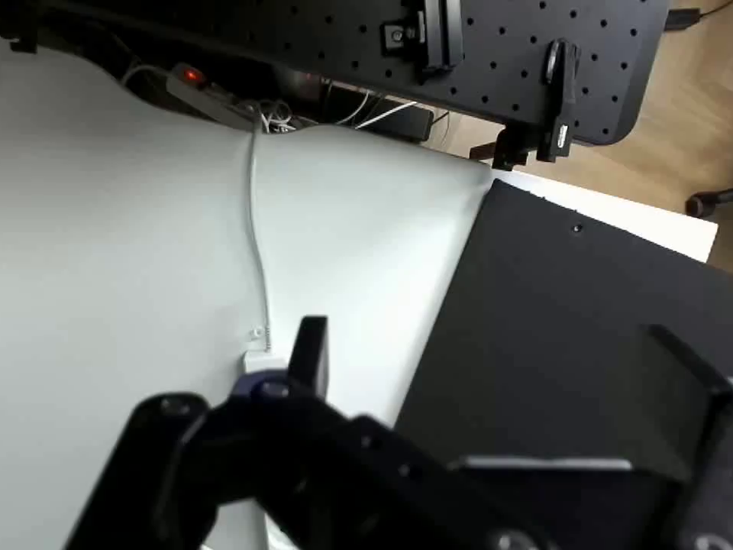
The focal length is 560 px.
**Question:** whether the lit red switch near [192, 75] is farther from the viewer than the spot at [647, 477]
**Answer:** Yes.

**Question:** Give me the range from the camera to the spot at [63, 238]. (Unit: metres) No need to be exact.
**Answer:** 0.60 metres.

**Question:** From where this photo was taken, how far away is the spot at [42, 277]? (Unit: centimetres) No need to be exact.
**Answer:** 60 centimetres.

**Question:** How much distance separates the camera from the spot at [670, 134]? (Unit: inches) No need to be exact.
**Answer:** 63 inches.

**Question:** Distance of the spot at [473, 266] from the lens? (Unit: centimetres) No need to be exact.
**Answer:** 64 centimetres.

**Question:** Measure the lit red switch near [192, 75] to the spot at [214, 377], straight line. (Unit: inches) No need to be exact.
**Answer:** 13 inches.

